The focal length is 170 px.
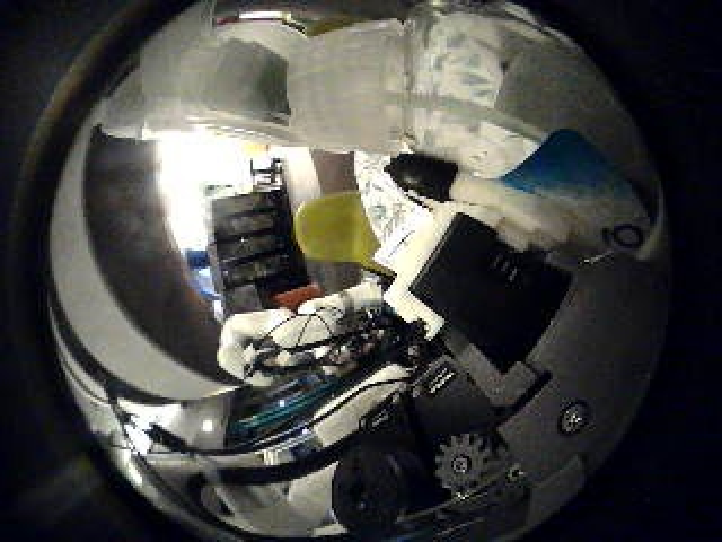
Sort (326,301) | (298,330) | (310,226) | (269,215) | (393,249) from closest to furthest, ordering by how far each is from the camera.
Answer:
(393,249) → (298,330) → (326,301) → (310,226) → (269,215)

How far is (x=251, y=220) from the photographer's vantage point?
3.110 m

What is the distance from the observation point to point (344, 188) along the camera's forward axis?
1873 mm

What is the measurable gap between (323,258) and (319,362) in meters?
0.769

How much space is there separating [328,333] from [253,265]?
3416 mm

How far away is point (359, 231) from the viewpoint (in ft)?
3.818

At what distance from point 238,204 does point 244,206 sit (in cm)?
14.9

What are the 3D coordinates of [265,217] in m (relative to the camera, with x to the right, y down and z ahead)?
(-1.990, -1.037, 3.256)

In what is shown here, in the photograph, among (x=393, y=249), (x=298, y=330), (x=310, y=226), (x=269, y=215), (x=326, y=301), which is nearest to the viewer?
(x=393, y=249)

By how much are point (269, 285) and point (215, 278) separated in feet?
3.670

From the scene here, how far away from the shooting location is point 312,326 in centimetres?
49.1

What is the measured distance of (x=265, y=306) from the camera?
338.3cm

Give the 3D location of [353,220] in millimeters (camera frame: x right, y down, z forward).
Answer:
(-45, -315, 1125)

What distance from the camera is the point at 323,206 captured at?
39.15 inches

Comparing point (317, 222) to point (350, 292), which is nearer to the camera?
point (350, 292)

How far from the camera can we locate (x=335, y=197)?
39.20 inches

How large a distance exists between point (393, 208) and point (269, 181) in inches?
157.99

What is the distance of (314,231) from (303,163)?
211.7 centimetres

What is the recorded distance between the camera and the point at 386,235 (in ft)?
1.684

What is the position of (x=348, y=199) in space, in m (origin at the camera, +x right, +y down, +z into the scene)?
(-0.071, -0.423, 1.035)

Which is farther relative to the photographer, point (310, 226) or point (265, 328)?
point (310, 226)

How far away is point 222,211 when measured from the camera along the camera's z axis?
106.72 inches
